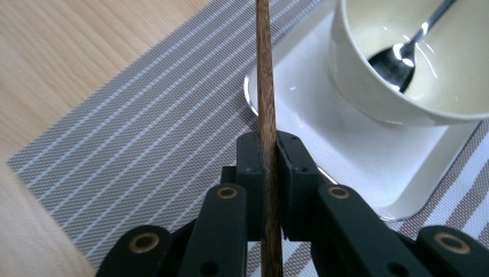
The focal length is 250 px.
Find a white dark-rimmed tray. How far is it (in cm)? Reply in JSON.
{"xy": [385, 158], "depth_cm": 18.8}
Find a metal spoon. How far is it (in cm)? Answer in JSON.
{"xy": [392, 61], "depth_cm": 17.5}
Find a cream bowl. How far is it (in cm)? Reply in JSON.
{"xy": [443, 99], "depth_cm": 18.0}
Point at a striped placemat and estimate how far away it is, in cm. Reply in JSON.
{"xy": [119, 170], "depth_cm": 17.6}
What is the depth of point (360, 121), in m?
0.194
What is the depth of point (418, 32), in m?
0.181
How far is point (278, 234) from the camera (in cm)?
8.6
